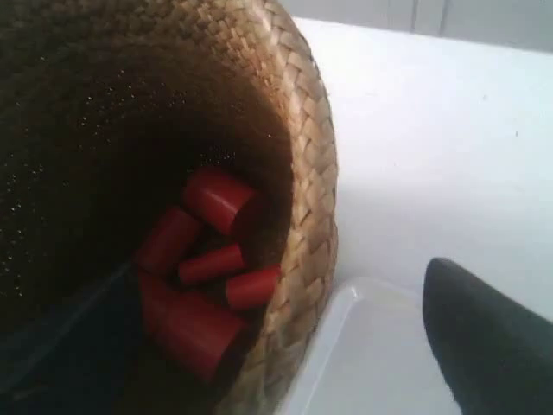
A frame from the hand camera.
What depth would a depth sensor at the camera report for the point at [395, 194]? Round it. Don't use digits.
Thirty-six centimetres
From the camera, how far is the point at [335, 303]? Round it. Don't use digits.
Thirty-four centimetres
I need to know which of the point at [498, 176] and the point at [417, 54] is farther from the camera.
The point at [417, 54]
Now find how far the point at [498, 176] is from the point at [395, 194]. Round it. Don't use digits.
Eight centimetres
Range to the point at [546, 139]? Round it. Don't use digits.
Thirty-five centimetres
Can you tell how far the point at [527, 160] is from the camera? Round it. Don't use digits.
Thirty-five centimetres
What's the spatial distance between the point at [515, 184] and the point at [546, 139]? Round it. Don't use digits.
Five centimetres
